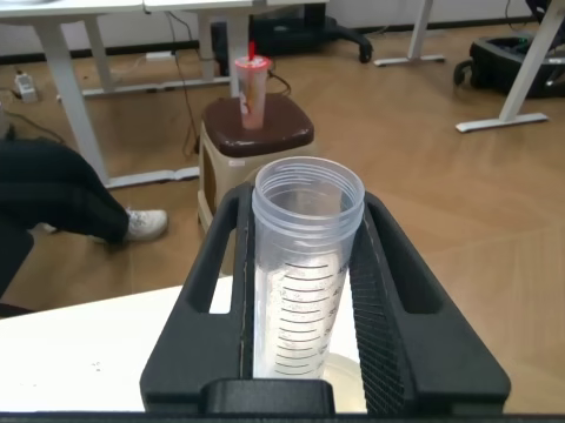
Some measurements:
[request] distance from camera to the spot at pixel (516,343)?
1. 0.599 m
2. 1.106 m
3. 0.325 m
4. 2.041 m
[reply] 2
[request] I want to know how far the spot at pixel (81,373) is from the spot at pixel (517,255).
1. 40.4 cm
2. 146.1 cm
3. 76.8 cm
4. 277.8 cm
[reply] 2
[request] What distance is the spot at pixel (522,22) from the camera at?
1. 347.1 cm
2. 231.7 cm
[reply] 1
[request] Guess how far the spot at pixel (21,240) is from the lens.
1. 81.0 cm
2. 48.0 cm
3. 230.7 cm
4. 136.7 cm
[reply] 1
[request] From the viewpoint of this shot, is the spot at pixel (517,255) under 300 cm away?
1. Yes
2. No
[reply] 1
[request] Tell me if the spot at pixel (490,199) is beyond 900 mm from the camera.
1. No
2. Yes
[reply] 2
